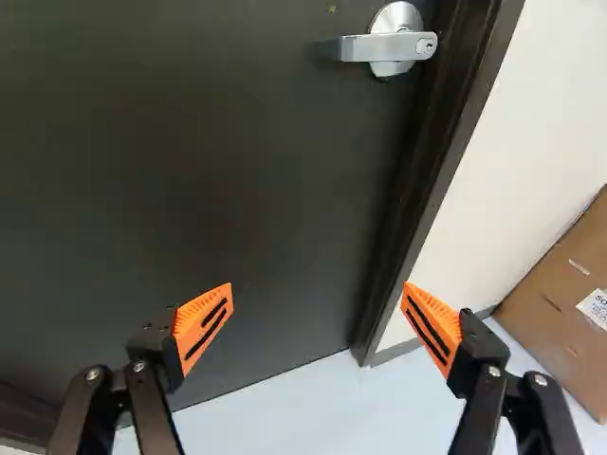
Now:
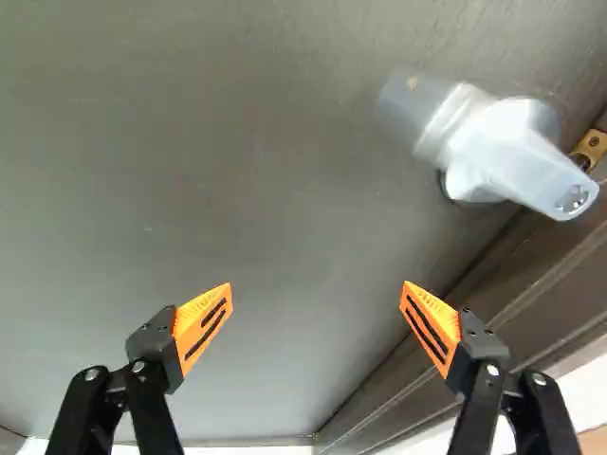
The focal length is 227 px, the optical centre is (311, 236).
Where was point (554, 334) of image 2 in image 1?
[444, 128]
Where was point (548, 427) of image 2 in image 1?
on the gripper
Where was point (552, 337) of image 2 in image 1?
[443, 131]
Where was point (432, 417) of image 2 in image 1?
[410, 233]
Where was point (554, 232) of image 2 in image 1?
[427, 75]
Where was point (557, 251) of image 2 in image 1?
[431, 84]
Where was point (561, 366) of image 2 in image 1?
[452, 143]
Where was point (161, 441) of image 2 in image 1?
on the gripper
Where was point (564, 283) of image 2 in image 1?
[439, 99]
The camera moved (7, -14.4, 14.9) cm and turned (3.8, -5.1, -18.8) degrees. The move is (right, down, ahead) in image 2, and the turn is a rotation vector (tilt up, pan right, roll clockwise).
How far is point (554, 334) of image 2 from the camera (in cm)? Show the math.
Match in image 1: (444, 128)
Lens distortion: too large to triangulate
Estimated depth ≈ 17.9 cm
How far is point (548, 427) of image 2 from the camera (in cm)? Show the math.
Match in image 1: it moves with the camera, so can't triangulate
Estimated depth ≈ 7.9 cm
